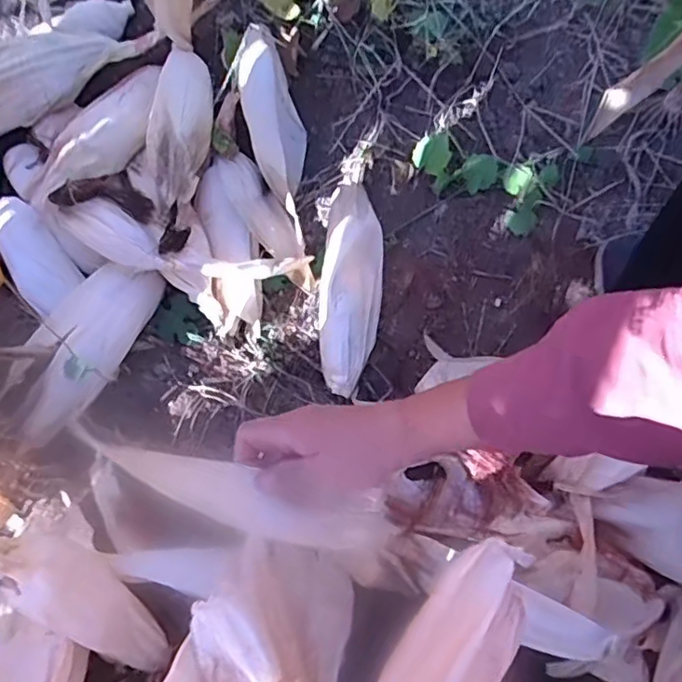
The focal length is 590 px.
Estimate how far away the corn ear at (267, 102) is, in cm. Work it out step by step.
Endpoints: (249, 26), (293, 196)
Actual span ≈ 20.7 cm
Span in pixels = √((293 − 249)² + (196 − 26)²) = 176 px
Depth = focal length × actual span ÷ span in pixels = 590 × 20.7 ÷ 176 = 69.4 cm
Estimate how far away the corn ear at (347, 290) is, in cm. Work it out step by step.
Endpoints: (359, 184), (341, 397)
Actual span ≈ 24.7 cm
Span in pixels = √((359 − 341)² + (397 − 184)²) = 214 px
Depth = focal length × actual span ÷ span in pixels = 590 × 24.7 ÷ 214 = 68.1 cm
